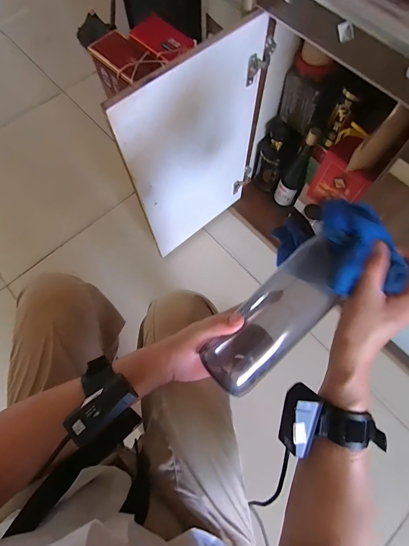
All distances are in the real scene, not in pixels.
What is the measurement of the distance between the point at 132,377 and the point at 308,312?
8.25 inches

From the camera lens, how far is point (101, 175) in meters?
1.57

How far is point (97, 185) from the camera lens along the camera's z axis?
1.60 metres

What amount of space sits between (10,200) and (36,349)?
132.8 cm

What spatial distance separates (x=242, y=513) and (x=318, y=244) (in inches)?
14.83

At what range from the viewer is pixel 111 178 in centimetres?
159.2

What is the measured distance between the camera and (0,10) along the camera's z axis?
1.50 meters

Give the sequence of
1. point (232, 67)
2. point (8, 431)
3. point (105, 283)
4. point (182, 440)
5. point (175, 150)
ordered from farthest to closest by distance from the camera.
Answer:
point (105, 283)
point (175, 150)
point (232, 67)
point (182, 440)
point (8, 431)

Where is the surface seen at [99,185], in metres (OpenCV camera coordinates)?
(-0.564, -0.469, 1.602)

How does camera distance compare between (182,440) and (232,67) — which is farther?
(232,67)

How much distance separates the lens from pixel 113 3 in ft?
4.23

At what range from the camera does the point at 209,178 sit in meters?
0.82

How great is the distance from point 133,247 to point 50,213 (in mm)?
705

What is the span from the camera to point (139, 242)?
45.68 inches

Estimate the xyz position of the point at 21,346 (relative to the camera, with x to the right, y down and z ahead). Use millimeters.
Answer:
(-252, 101, 409)

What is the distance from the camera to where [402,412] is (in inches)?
39.38

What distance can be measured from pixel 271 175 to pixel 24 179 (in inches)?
46.72

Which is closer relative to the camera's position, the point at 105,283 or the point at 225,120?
the point at 225,120

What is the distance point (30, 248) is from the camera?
1597 millimetres

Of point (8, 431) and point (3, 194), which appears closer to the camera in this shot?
point (8, 431)

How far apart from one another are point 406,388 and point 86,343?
1.05m

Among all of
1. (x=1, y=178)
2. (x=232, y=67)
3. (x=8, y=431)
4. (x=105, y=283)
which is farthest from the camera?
(x=1, y=178)

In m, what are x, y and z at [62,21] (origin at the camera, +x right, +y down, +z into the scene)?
(-0.755, -1.333, 1.579)
